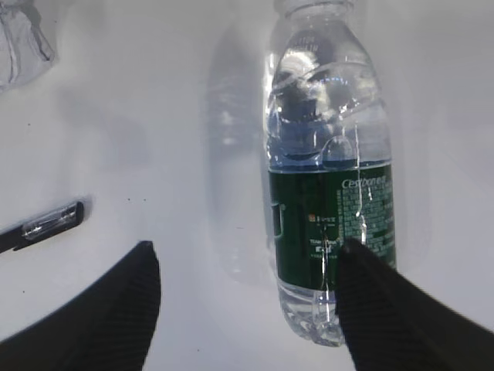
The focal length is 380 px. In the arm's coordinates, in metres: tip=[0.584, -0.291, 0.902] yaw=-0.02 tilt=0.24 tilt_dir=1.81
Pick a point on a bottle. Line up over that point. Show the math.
Bottle: pixel (328, 178)
Spot straight below the gripper: (252, 179)
Offset right in the image ≈ 0.035 m
Offset up in the image ≈ 0.013 m
Image right, in the arm's axes = (cos(yaw), sin(yaw)) = (cos(-0.02), sin(-0.02)) = (1.000, -0.020)
Image up, in the arm's axes = (-sin(yaw), cos(yaw)) = (0.020, 1.000)
Move = offset right * image right + offset up * image up = 0.035 * (1.000, -0.020) + 0.013 * (0.020, 1.000) = (0.035, 0.012) m
Goal = tip + move = (0.584, -0.291) + (0.035, 0.012) = (0.619, -0.279) m
Length of the move = sqrt(0.035^2 + 0.012^2) = 0.037 m
Already lined up (within 0.02 m)? 0.037 >= 0.02, so no
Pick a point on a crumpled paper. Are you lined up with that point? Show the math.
Crumpled paper: pixel (23, 38)
Spot straight below the gripper: (252, 179)
Offset right in the image ≈ -0.124 m
Offset up in the image ≈ 0.079 m
Image right, in the arm's axes = (cos(yaw), sin(yaw)) = (cos(-0.02), sin(-0.02)) = (1.000, -0.020)
Image up, in the arm's axes = (-sin(yaw), cos(yaw)) = (0.020, 1.000)
Move = offset right * image right + offset up * image up = -0.124 * (1.000, -0.020) + 0.079 * (0.020, 1.000) = (-0.122, 0.081) m
Goal = tip + move = (0.584, -0.291) + (-0.122, 0.081) = (0.462, -0.210) m
Length of the move = sqrt((-0.122)^2 + 0.081^2) = 0.146 m
Lined up (within 0.02 m)? 0.146 >= 0.02, so no
